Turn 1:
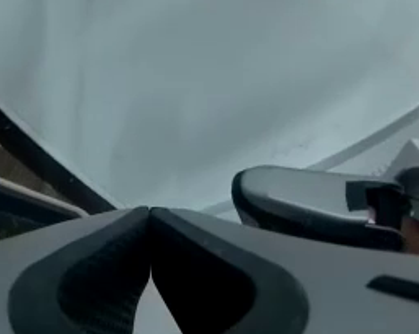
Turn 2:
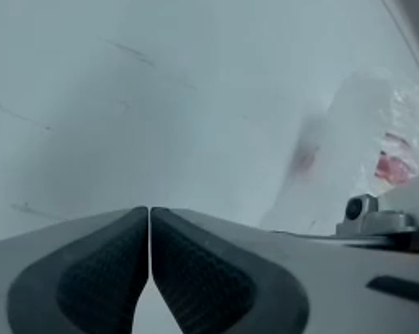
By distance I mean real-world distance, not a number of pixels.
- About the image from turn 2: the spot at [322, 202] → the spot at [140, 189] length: 48.2 centimeters
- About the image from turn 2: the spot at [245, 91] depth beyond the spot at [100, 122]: 15.3 centimeters
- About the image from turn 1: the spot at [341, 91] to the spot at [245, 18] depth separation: 10.9 centimeters
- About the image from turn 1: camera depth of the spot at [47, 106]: 33.9 centimeters
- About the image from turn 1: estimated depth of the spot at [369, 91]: 40.4 centimeters
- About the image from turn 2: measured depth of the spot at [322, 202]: 66.4 centimeters
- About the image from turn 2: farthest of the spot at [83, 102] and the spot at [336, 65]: The spot at [336, 65]
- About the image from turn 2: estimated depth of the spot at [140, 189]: 40.1 centimeters
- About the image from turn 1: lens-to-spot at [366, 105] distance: 42.2 centimeters
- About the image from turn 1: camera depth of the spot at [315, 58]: 34.3 centimeters
